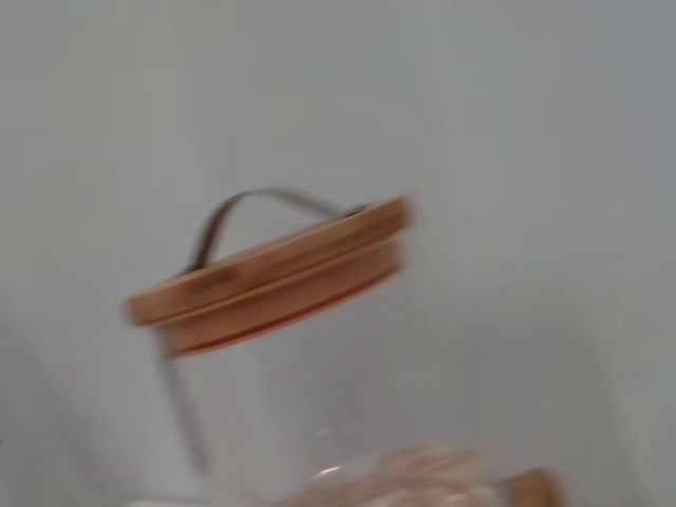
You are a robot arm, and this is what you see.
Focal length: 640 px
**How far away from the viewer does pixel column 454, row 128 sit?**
Close to 35.0 cm.

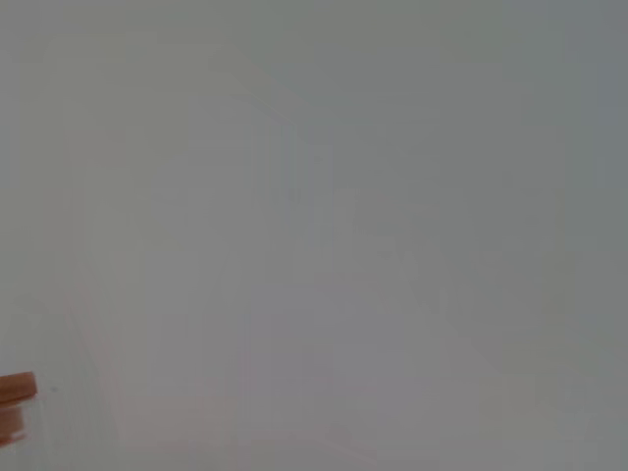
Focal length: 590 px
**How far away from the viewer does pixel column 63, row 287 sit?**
Close to 34.7 cm.

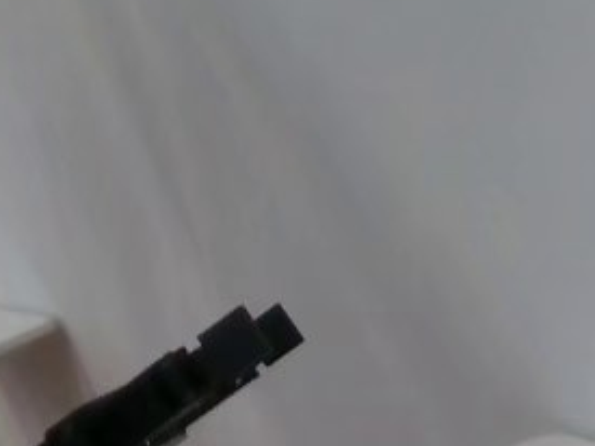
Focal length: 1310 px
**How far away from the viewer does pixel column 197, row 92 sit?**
Close to 120.2 cm.

